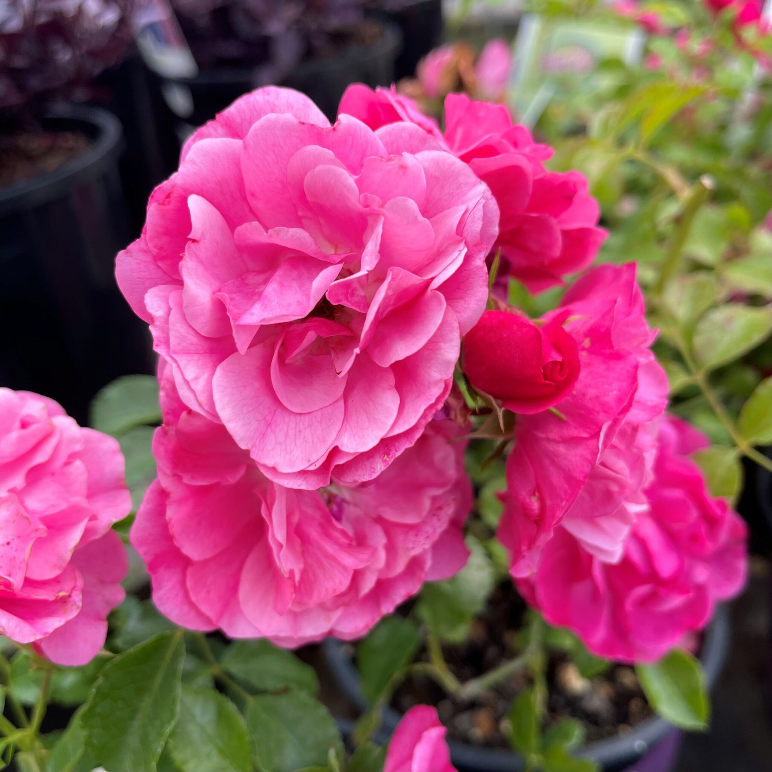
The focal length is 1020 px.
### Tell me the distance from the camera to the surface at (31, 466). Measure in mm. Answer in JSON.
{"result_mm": 220}

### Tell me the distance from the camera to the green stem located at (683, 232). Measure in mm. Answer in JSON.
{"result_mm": 319}

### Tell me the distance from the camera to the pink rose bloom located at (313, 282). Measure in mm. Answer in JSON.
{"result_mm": 199}

